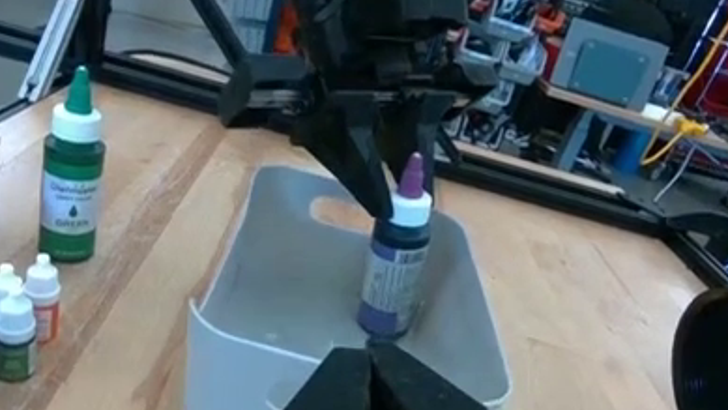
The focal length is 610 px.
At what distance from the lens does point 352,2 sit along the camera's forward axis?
366 mm

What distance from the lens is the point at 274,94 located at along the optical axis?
337 mm

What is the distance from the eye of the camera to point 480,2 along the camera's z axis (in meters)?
2.186

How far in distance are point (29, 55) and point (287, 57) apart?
0.493m

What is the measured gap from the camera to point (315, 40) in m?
0.369

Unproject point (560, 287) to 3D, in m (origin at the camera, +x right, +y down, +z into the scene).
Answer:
(0.174, 0.075, 0.558)

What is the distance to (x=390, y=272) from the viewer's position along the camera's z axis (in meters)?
0.365

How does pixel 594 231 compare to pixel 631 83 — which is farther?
pixel 631 83

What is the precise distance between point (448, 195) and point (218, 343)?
19.63 inches

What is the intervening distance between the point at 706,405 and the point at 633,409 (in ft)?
0.296

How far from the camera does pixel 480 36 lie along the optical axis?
7.273 feet

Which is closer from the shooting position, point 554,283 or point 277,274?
point 277,274

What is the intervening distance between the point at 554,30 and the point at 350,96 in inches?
82.08

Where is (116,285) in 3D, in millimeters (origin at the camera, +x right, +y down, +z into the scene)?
(-154, 50, 363)

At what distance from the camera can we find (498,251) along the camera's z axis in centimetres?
59.1

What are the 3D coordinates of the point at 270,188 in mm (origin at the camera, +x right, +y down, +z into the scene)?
(-62, -11, 394)

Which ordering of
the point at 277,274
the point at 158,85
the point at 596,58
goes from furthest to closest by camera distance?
1. the point at 596,58
2. the point at 158,85
3. the point at 277,274

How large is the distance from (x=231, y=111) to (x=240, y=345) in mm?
165

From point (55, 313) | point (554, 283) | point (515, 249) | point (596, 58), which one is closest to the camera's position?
point (55, 313)

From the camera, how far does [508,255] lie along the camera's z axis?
58.8cm

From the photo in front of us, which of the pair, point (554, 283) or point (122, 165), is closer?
point (122, 165)

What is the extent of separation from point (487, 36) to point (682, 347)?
200.2 centimetres

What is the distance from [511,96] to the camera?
230.5 centimetres
